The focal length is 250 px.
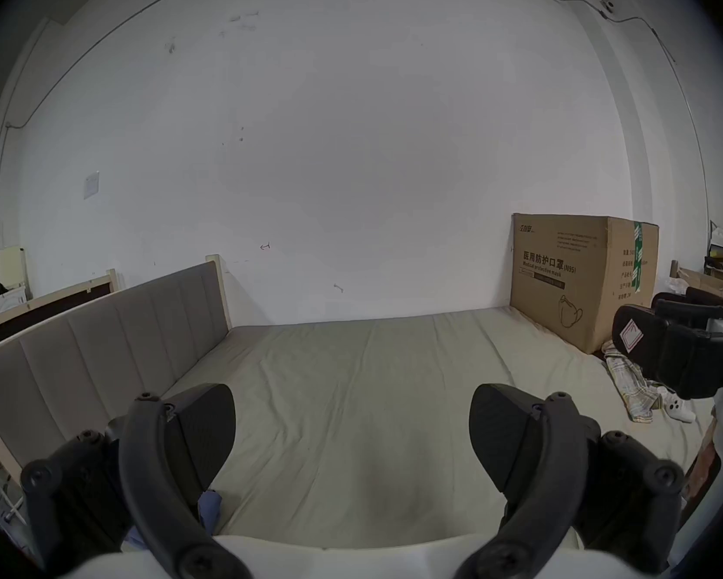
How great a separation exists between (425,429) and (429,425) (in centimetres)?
1.5

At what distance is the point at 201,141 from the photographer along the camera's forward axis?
3.046 feet

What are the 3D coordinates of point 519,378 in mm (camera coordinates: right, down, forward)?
(474, 271, 618)

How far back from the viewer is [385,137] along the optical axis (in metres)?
0.980

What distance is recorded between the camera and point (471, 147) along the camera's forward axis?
99.5 cm

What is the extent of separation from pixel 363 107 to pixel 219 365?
125.6 cm

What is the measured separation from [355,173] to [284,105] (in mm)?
493

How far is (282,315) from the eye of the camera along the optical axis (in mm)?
1176

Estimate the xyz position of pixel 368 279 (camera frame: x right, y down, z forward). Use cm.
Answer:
(3.2, -4.8, 114.8)

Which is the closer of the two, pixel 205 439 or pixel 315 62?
pixel 205 439

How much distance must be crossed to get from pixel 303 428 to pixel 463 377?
1.548 ft

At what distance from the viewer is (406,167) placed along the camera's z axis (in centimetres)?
102.2

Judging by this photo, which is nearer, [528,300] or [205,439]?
[205,439]

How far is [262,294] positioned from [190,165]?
78.7 cm

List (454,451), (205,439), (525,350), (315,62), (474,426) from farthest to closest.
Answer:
1. (315,62)
2. (525,350)
3. (454,451)
4. (474,426)
5. (205,439)

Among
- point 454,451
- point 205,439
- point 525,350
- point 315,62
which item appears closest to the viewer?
point 205,439

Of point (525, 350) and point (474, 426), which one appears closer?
point (474, 426)

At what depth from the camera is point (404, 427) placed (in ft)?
1.685

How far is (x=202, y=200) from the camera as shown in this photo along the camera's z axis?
1.012 meters

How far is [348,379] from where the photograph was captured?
71.8 centimetres

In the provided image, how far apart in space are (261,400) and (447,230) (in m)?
1.031

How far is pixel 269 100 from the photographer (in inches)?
35.39

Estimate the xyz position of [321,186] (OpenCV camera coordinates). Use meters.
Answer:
(-0.178, -0.460, 1.030)
